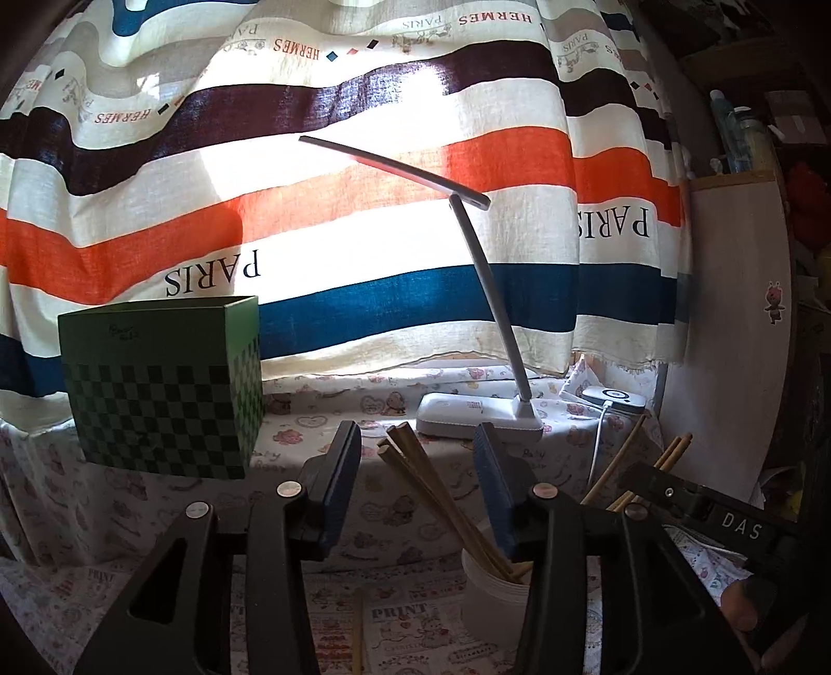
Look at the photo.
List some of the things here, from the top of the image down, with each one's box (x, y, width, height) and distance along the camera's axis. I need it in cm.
white desk lamp: [299, 136, 244, 310], 30.3 cm
white charger: [580, 386, 67, 28], 36.0 cm
wooden chopstick: [387, 422, 125, 158], 17.4 cm
wooden chopstick: [607, 434, 86, 79], 15.9 cm

